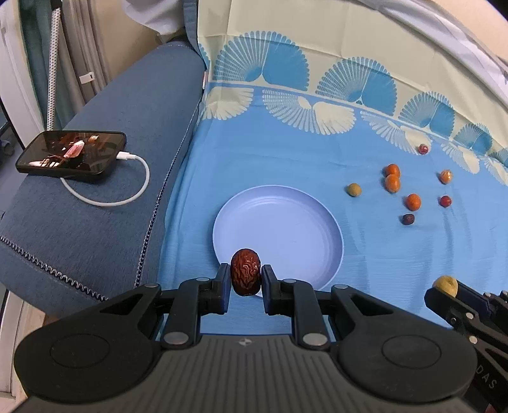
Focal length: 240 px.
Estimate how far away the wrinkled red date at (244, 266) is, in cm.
14.3
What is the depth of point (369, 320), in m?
0.064
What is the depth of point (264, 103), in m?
0.603
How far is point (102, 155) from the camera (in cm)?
22.6
